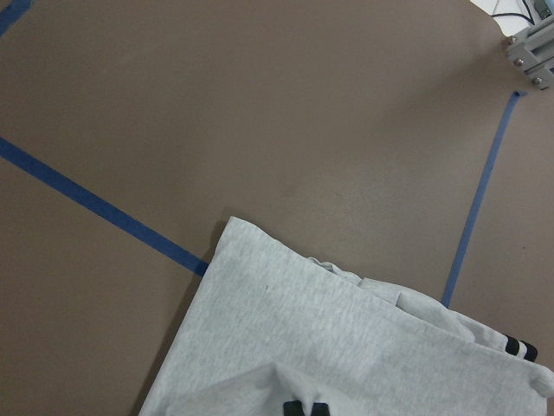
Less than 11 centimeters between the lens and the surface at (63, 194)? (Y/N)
N
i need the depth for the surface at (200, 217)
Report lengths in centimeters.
29 centimeters
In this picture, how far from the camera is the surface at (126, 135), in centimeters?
28 centimeters
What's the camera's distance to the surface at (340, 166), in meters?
0.34 meters
